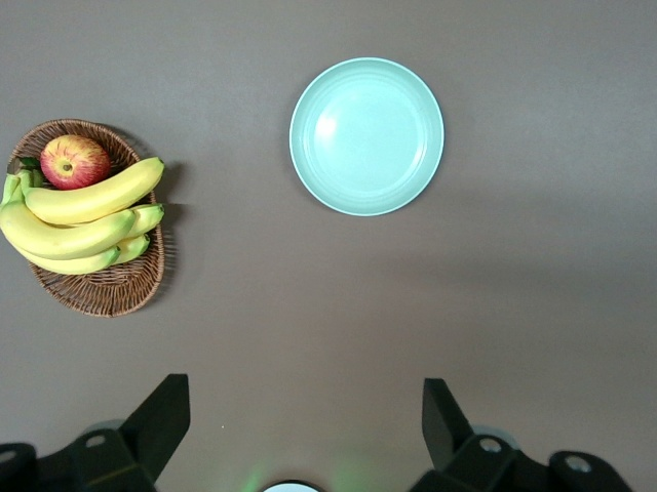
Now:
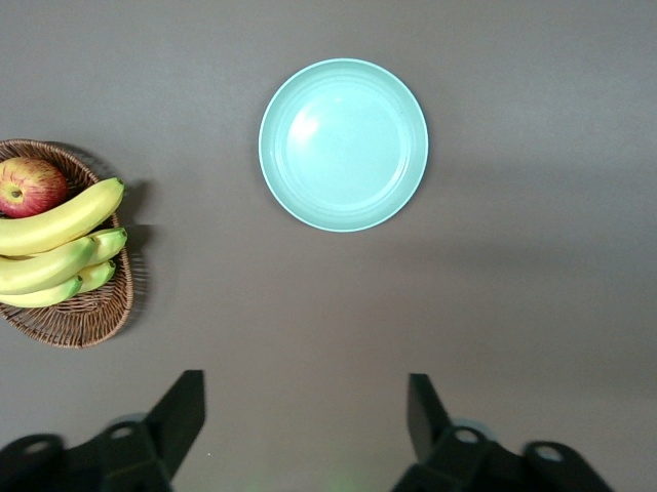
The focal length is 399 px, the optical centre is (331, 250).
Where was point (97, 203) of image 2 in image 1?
[140, 179]
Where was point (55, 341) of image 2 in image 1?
[87, 310]
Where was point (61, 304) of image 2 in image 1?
[93, 276]
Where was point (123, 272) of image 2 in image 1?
[156, 246]
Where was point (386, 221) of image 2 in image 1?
[401, 209]
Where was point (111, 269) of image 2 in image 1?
[146, 242]
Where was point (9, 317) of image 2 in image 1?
[46, 285]
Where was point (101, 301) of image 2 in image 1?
[131, 275]
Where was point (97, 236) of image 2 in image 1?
[137, 209]
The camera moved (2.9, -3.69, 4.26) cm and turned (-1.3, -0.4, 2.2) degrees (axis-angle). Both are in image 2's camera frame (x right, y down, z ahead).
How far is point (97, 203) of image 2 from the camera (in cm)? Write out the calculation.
Match in image 1: (140, 179)
Lens distortion: small
Corrected for the turn = (140, 179) rotated by (1.3, 0.4, -2.2) degrees = (140, 177)
Parallax in x = 140 - 97 = 43 px
Pixels from centre = 140 - 331 = -191 px
Depth = (focal length * move right - pixels from centre * move ahead) / parallax = (399 * 2.9 - (-191) * 4.26) / 43 = (1157.1 - (-813.66)) / 43 = 1970.76 / 43 = 45.8 cm
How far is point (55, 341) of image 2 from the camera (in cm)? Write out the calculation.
Match in image 1: (87, 310)
Lens distortion: small
Corrected for the turn = (87, 310) rotated by (1.3, 0.4, -2.2) degrees = (94, 310)
Parallax in x = 94 - 55 = 39 px
Pixels from centre = 94 - 331 = -237 px
Depth = (focal length * move right - pixels from centre * move ahead) / parallax = (399 * 2.9 - (-237) * 4.26) / 39 = (1157.1 - (-1009.62)) / 39 = 2166.72 / 39 = 55.6 cm
